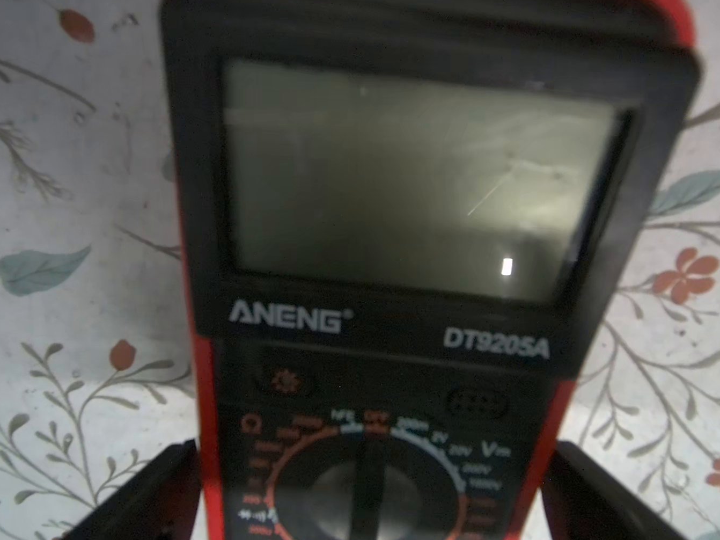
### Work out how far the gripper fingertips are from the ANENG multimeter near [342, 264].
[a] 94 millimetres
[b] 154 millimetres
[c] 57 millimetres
[c]

